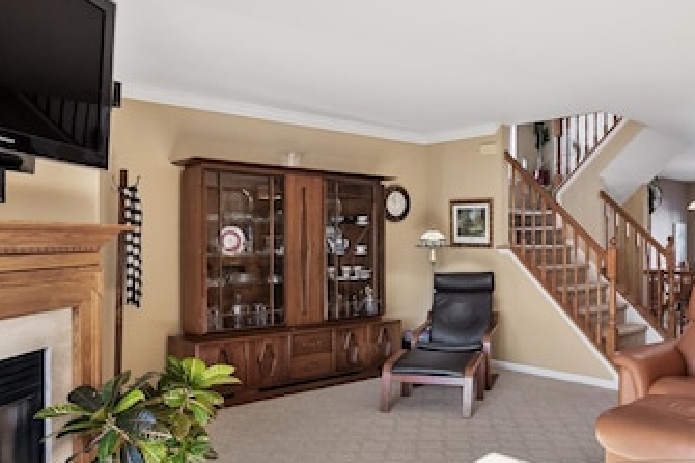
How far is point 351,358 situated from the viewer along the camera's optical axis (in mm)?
5386

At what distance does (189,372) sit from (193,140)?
9.48ft

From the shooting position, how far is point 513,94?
4.56 meters

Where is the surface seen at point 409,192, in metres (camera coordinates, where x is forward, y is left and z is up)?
(6.34, -0.71, 0.42)

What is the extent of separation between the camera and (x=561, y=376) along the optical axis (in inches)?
202

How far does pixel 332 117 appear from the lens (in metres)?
5.71

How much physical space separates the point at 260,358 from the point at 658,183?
8090 mm

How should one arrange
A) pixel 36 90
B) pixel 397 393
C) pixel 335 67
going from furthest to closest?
pixel 397 393, pixel 335 67, pixel 36 90

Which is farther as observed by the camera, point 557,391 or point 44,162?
point 557,391

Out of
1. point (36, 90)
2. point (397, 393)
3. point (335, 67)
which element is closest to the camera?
point (36, 90)

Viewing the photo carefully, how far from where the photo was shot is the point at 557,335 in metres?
5.19

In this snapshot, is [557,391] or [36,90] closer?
[36,90]

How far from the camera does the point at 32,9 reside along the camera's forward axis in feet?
7.57

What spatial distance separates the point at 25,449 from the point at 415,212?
14.6ft

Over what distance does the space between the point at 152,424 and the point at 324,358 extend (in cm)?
296

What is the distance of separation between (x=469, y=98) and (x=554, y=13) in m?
1.90

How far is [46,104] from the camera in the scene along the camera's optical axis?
94.0 inches

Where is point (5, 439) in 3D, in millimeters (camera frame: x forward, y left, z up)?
(2476, 1232, -778)

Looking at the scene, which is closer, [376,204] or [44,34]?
[44,34]

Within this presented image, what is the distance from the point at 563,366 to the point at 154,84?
4122 millimetres

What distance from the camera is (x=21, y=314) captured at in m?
2.45

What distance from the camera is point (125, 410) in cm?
237

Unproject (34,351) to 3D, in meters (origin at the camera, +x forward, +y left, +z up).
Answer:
(2.56, 1.17, -0.47)
